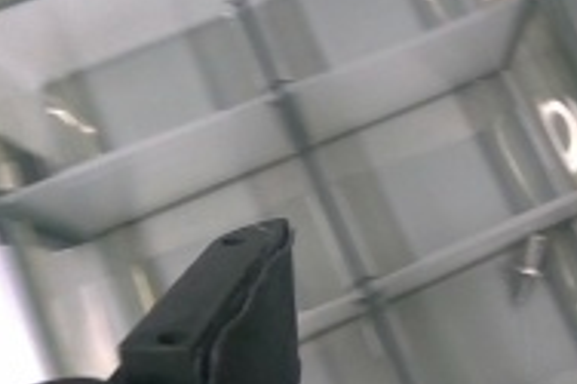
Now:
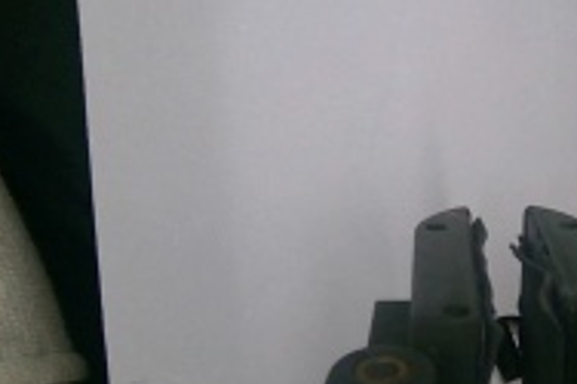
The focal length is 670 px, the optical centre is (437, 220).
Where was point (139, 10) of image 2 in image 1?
out of view
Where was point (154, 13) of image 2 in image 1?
out of view
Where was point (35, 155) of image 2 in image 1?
out of view
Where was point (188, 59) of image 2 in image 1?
out of view
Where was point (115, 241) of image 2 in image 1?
out of view
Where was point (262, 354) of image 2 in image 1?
out of view
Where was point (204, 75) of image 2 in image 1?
out of view
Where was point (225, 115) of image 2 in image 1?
out of view
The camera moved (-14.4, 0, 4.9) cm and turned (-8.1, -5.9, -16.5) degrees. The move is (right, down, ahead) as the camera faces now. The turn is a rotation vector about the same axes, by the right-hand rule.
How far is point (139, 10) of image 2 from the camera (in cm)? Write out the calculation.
In image 1: out of view, so can't triangulate
Depth by eye ≈ 13.6 cm
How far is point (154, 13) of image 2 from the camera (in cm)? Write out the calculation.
In image 1: out of view, so can't triangulate
Depth by eye ≈ 13.6 cm
